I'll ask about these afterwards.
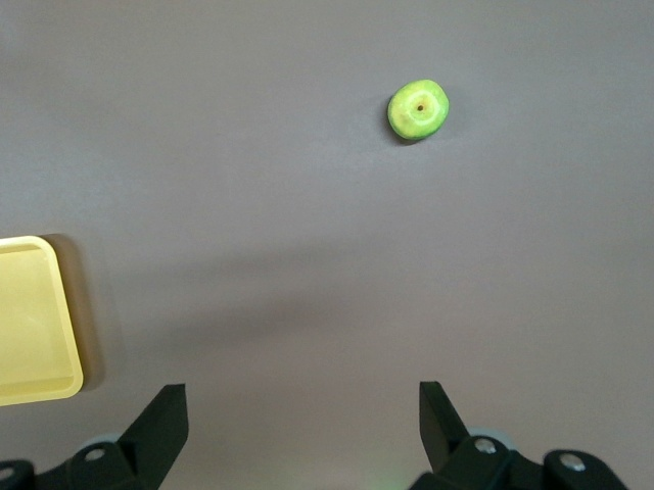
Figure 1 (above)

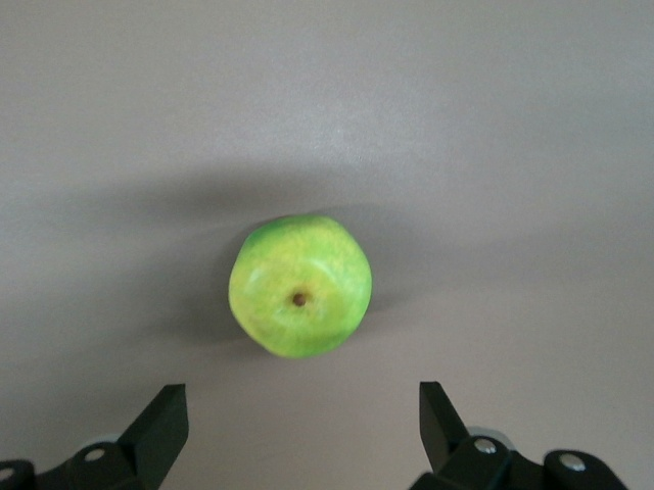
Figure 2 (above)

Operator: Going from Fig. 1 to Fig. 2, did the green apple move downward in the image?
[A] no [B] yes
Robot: [B]
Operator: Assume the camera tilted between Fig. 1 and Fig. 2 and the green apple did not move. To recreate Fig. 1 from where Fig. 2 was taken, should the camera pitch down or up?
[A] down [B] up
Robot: [A]
